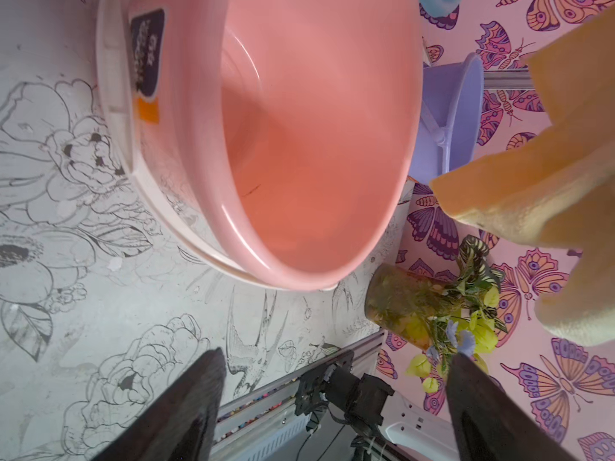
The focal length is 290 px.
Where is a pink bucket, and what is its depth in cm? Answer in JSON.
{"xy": [263, 121], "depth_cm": 33.2}
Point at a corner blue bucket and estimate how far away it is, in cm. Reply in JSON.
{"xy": [451, 83], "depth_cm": 39.0}
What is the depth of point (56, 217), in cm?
20.9
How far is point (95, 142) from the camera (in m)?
0.220
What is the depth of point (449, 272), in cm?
78.0
